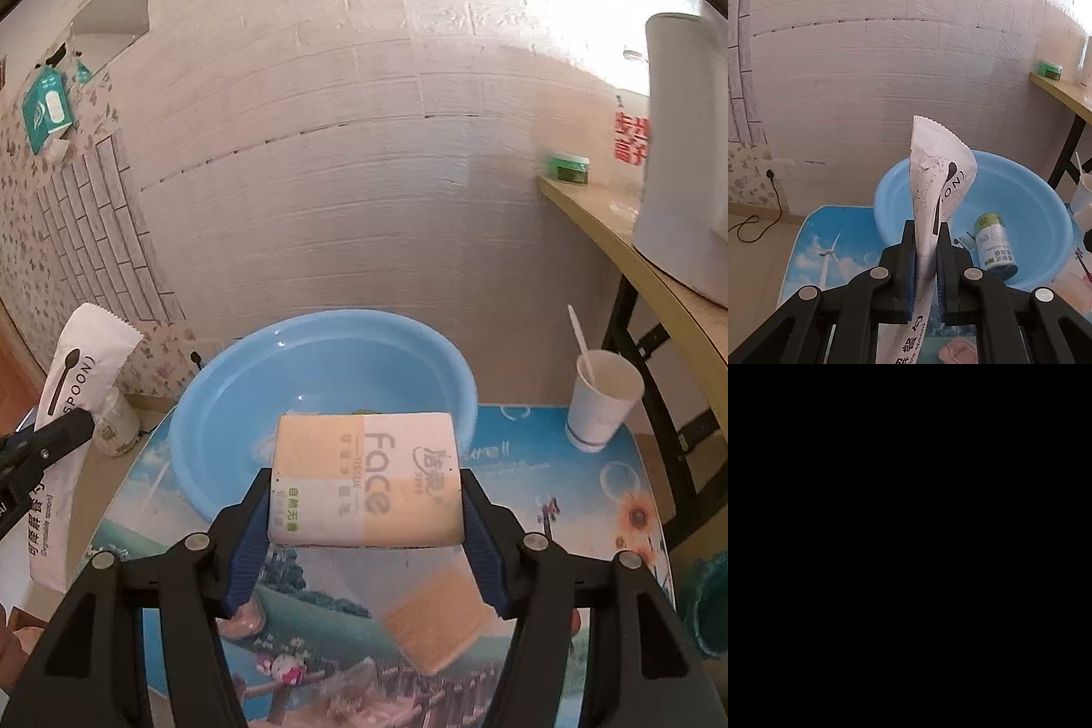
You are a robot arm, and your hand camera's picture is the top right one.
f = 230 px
What's the distance to the small bottle at (993, 241) from the camera position (millimeters)? 289 mm
What's the distance to the surface at (866, 220) from the camera position (millimeters)? 374 mm
What's the distance to the surface at (808, 144) from the camera position (millimeters)? 758 mm
What's the distance to the spoon packet at (938, 177) from the camera position (millimeters)? 114 mm
What's the distance to the blue basin at (1025, 214) from the camera position (millimeters)? 331 mm
What's the distance to the surface at (753, 49) from the camera position (millimeters)? 527 mm
Which is closer to the camera if you compare the surface at (846, 80) and the surface at (962, 307)? The surface at (962, 307)
